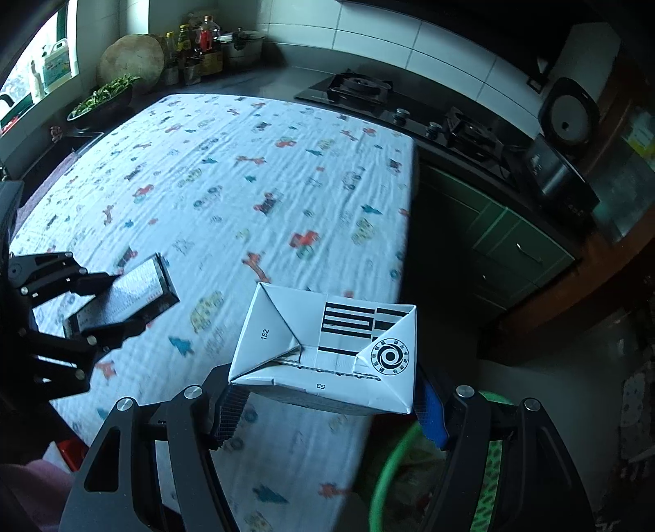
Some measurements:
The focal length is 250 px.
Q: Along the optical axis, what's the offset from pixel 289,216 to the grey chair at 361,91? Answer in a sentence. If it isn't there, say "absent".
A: absent
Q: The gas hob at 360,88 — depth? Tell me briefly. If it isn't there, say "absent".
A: Around 0.659 m.
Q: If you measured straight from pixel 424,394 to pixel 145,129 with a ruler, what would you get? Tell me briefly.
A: 0.722 m
